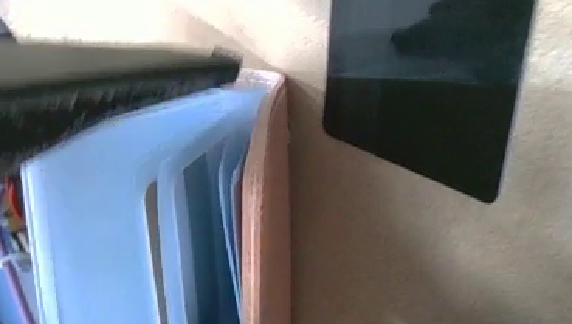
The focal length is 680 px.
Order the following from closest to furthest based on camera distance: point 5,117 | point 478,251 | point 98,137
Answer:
point 5,117 < point 478,251 < point 98,137

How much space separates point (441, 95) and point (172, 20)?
0.12 metres

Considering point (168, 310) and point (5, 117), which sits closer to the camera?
point (5, 117)

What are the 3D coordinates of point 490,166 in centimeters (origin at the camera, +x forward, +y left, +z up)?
(13.0, -3.9, -0.1)

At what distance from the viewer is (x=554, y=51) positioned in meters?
0.12

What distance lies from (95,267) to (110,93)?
0.08 m

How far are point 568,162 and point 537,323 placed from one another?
3.2cm

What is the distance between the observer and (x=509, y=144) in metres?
0.13

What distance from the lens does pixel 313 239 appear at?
18.0 centimetres

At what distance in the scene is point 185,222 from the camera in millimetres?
153

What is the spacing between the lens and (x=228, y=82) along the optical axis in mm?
138

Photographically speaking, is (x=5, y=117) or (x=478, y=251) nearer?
(x=5, y=117)

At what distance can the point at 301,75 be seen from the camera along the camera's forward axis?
174 mm

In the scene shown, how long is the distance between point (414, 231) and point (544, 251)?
0.03 metres

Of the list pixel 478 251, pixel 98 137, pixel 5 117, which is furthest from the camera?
pixel 98 137

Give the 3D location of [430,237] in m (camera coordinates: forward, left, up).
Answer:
(0.146, -0.031, -0.017)

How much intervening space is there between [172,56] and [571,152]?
0.250 feet

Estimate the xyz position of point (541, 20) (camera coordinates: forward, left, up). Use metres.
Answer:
(0.117, -0.043, 0.023)

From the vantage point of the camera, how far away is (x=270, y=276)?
0.13 metres

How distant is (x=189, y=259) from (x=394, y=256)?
0.156ft

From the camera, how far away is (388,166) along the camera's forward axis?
0.15 m

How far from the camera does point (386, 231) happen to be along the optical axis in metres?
0.16

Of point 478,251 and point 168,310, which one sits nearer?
point 478,251
